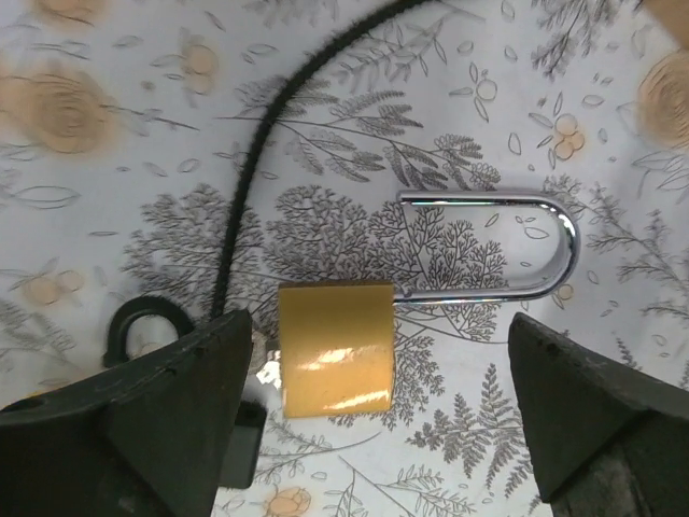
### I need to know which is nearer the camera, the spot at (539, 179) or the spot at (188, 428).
That's the spot at (188, 428).

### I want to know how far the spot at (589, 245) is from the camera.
Roughly 8 inches from the viewpoint.

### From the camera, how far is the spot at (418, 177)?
The spot at (418, 177) sits about 7 inches away.

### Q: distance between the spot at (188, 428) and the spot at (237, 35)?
5 inches

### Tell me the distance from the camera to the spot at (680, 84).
The camera is 7 inches from the spot at (680, 84).

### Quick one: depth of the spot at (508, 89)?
The spot at (508, 89) sits about 7 inches away.

